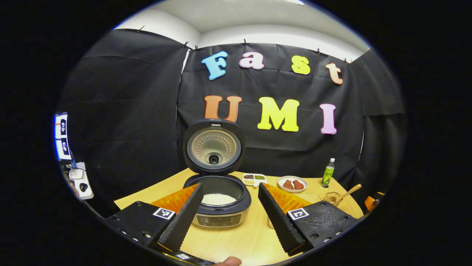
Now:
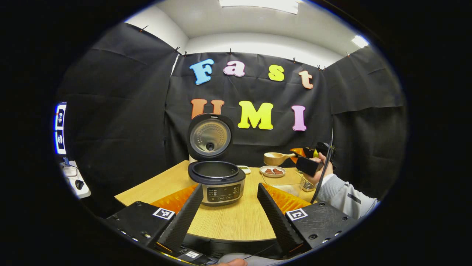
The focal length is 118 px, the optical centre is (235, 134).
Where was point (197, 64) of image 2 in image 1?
[209, 58]
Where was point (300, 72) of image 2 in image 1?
[327, 65]
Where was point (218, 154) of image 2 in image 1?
[224, 168]
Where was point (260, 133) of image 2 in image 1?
[284, 135]
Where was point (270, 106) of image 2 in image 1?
[295, 104]
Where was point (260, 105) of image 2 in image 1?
[284, 103]
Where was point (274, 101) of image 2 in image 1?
[300, 97]
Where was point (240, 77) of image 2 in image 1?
[259, 70]
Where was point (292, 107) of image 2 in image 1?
[321, 105]
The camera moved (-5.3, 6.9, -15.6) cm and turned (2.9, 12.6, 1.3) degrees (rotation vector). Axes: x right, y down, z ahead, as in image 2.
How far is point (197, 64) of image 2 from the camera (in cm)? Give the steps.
Match in image 1: (209, 58)
Lens distortion: too large to triangulate
Depth ≈ 107.5 cm
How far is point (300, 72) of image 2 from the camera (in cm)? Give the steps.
Match in image 1: (327, 65)
Lens distortion: too large to triangulate
Depth ≈ 112.4 cm
